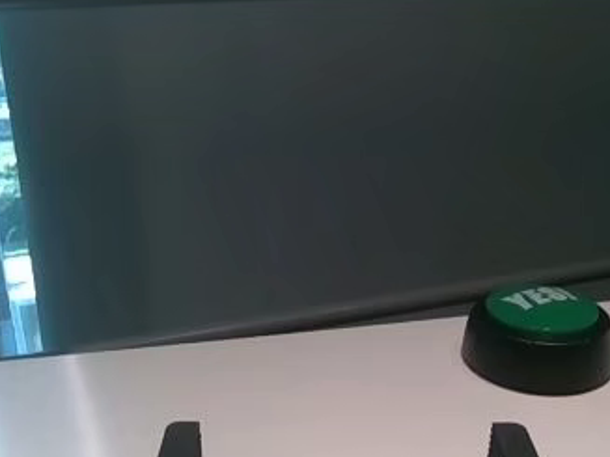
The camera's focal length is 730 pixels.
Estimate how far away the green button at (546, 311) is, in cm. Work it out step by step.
True span ≈ 6.3 cm
Edge pixels: (485, 305), (598, 317)
Apparent span = √((598 - 485)² + (317 - 305)²) = 114 px
Distance from the camera = focal length · true span / apparent span = 730 · 6.3 / 114 = 40.3 cm
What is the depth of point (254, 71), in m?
0.91
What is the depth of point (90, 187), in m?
0.90
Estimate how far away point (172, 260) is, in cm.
96.2
